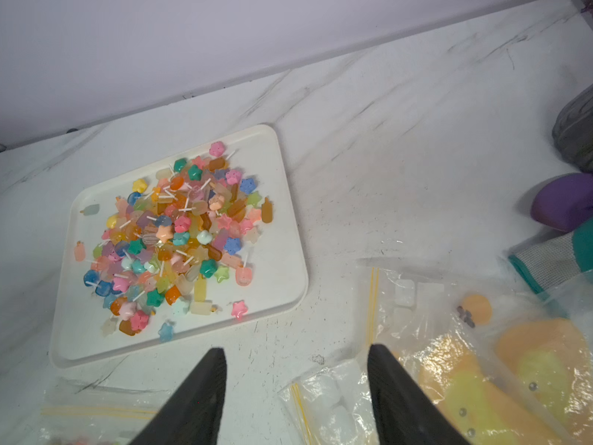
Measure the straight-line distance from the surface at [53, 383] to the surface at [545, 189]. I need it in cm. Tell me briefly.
Best guess: 66.9 cm.
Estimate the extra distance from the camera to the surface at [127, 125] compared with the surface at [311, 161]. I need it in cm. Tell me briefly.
11.2 cm.
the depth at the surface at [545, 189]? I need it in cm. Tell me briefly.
Maybe 28.5 cm.
